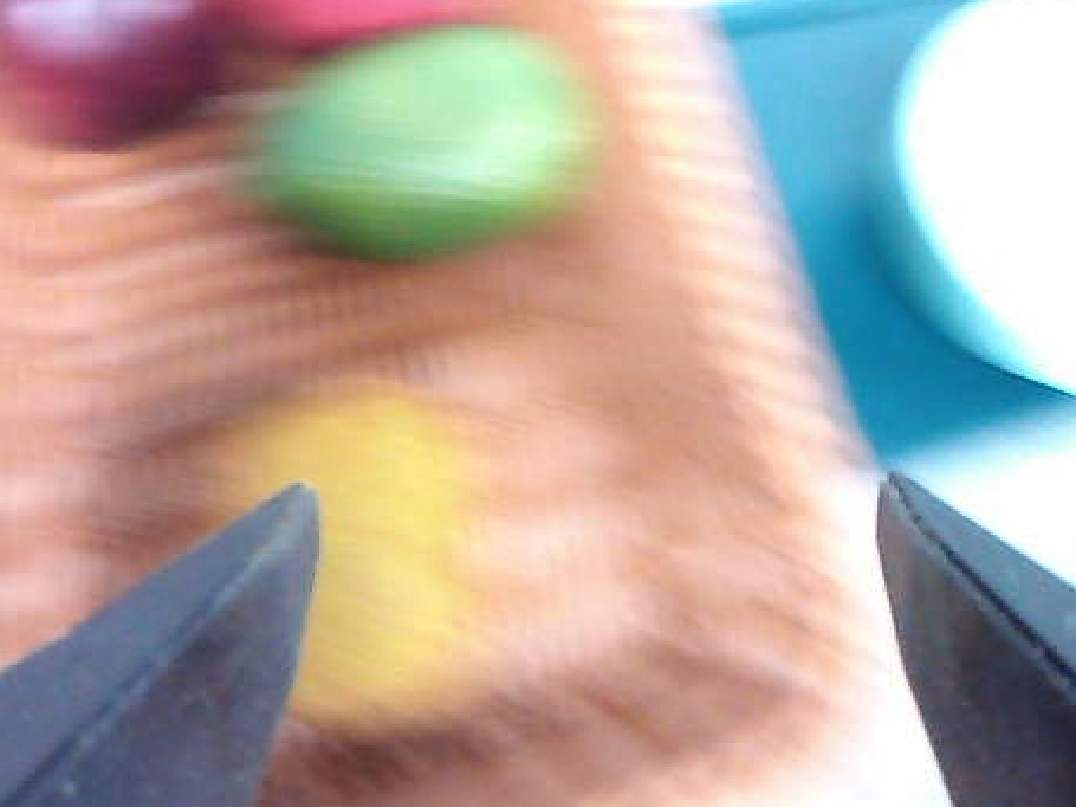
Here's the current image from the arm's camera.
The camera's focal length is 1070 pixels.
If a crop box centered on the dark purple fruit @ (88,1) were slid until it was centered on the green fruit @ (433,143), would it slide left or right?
Right.

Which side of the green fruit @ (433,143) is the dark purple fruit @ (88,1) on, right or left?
Left.

